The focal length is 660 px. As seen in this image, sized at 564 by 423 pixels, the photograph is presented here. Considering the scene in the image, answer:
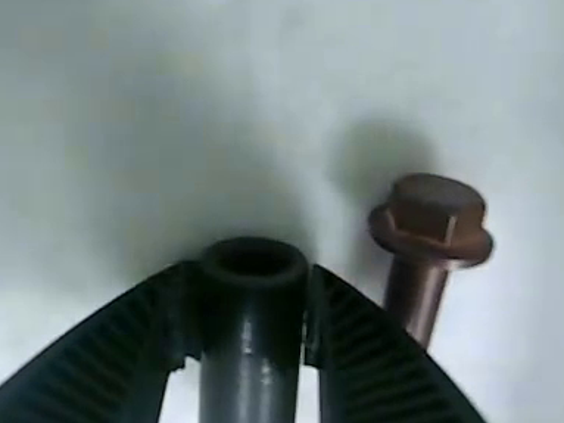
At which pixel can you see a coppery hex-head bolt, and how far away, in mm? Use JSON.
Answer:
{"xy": [432, 245], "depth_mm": 122}

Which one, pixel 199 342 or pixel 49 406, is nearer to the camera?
pixel 49 406

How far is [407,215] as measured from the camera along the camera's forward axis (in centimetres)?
12.4

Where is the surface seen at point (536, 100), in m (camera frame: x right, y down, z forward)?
(0.051, -0.022, 0.137)

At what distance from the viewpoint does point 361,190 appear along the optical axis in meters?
0.139

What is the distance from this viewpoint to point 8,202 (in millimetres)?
130

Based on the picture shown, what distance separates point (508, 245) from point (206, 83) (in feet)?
0.246

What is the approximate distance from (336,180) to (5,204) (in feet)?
0.220

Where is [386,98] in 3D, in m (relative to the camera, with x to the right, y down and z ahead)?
(0.021, -0.022, 0.132)

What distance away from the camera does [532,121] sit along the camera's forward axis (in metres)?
0.138

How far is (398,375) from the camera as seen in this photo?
102 millimetres

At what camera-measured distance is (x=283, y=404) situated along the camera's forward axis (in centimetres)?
13.7

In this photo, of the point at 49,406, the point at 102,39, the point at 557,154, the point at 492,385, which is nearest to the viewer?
the point at 49,406

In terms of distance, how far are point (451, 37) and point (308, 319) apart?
6.0 centimetres

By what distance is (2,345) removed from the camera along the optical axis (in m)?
0.142

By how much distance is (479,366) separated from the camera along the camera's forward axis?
16.1cm

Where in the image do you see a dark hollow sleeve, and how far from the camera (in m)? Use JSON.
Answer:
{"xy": [252, 372], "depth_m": 0.128}

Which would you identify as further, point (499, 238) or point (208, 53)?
point (499, 238)
